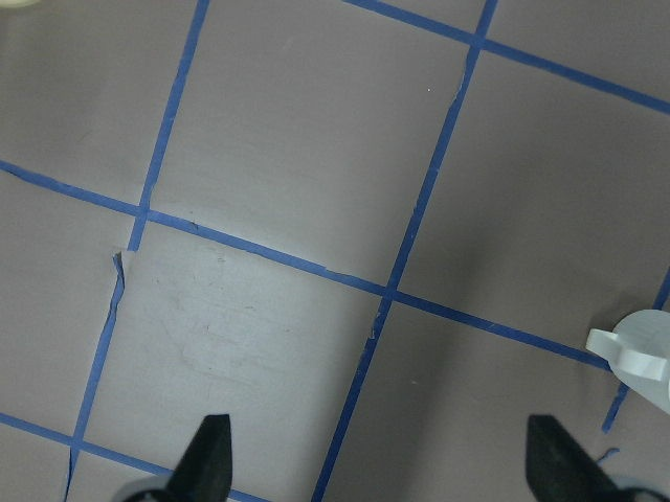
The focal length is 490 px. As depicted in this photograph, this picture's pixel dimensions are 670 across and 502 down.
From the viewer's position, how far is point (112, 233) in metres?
0.451

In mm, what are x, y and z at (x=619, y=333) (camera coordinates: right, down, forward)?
(255, 73, 440)

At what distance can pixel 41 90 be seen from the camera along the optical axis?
1.435ft

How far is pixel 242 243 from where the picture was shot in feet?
1.474

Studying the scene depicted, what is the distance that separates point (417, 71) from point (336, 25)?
0.082 meters

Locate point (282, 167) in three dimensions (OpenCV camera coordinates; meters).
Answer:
(-0.051, -0.078, 0.442)

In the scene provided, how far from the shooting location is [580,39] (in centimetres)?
42.6

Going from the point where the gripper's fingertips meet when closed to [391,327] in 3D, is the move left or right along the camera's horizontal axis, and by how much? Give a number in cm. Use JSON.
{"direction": "right", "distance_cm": 3.8}

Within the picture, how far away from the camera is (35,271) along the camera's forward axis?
0.456 metres

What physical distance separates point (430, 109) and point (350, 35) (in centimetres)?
9.7

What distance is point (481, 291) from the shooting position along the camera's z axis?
0.452 m

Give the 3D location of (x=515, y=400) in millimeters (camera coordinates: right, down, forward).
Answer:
(170, 140, 463)

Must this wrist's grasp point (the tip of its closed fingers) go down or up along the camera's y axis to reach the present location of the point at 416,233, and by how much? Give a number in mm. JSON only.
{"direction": "up", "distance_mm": 75}

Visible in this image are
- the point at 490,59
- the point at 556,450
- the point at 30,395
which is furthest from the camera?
the point at 30,395

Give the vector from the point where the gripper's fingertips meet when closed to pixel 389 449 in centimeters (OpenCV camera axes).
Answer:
(3.8, 13.3, 31.0)

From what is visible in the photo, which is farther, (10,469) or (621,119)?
(10,469)

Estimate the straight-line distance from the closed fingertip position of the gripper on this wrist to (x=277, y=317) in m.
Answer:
0.305

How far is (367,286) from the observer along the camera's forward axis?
17.81 inches

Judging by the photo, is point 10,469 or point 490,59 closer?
point 490,59

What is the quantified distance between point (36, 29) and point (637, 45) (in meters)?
0.534

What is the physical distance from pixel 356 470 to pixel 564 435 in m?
0.383

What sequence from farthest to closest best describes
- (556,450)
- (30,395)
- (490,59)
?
1. (30,395)
2. (490,59)
3. (556,450)

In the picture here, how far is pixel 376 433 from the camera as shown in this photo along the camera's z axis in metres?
0.468

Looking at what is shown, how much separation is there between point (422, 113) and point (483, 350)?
0.745 ft

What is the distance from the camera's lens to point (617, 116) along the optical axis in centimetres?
43.2

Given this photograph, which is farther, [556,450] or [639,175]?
[639,175]

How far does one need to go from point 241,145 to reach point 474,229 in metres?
0.226
